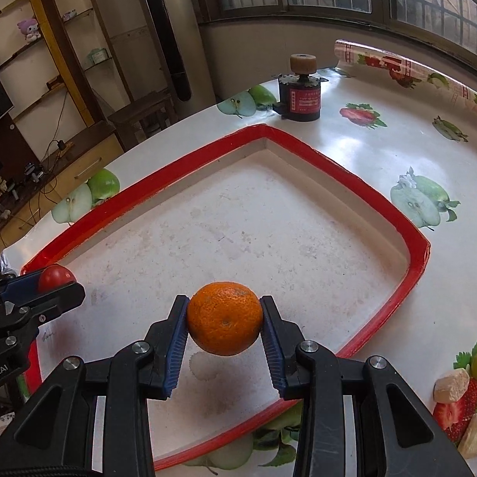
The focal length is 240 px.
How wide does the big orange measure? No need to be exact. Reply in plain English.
About 3 centimetres across.
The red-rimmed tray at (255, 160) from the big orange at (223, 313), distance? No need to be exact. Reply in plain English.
18 centimetres
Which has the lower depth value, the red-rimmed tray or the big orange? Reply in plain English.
Looks like the big orange.
